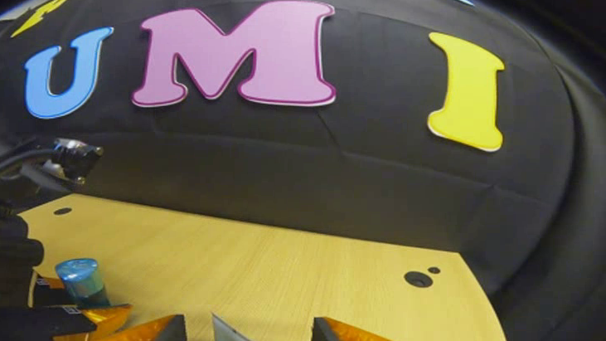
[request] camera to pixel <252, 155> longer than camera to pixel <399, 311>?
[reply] yes
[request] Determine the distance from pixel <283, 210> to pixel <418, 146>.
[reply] 322 millimetres
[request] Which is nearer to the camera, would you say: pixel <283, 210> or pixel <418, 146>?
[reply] pixel <418, 146>
